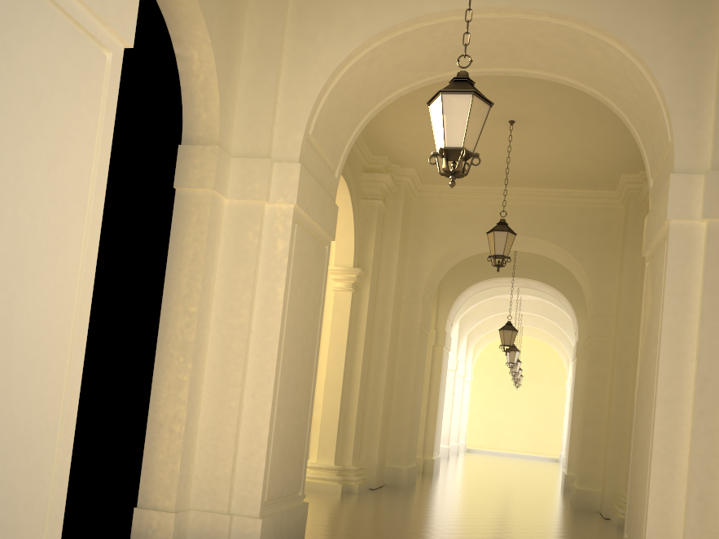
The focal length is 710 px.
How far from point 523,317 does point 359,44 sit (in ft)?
85.2

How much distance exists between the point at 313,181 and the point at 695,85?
12.5 feet

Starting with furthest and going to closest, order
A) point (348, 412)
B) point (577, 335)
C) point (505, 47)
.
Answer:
point (577, 335) → point (348, 412) → point (505, 47)

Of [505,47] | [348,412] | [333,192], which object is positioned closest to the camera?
[505,47]

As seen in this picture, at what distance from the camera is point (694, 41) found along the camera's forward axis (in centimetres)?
681

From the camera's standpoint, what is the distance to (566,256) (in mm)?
15518

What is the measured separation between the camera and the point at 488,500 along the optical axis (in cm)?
1402

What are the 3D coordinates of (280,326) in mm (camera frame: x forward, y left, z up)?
(7160, 791, -578)

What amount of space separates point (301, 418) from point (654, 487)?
12.4 ft

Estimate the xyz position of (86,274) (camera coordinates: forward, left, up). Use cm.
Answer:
(412, 154, -4)

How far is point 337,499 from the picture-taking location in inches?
468

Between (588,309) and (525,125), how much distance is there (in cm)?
543

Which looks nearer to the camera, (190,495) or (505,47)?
(190,495)

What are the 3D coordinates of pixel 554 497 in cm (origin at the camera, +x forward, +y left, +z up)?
(1604, -456, -530)

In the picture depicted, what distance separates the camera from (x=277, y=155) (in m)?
7.56

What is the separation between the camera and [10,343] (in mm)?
3532

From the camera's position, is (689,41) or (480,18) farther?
(480,18)

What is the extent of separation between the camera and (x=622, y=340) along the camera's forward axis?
13455 millimetres

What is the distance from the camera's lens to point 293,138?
24.8 ft

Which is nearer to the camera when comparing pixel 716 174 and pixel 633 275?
pixel 716 174

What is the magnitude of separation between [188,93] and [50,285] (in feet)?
13.0

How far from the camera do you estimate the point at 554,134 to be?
12.6 meters

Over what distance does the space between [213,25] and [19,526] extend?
505cm
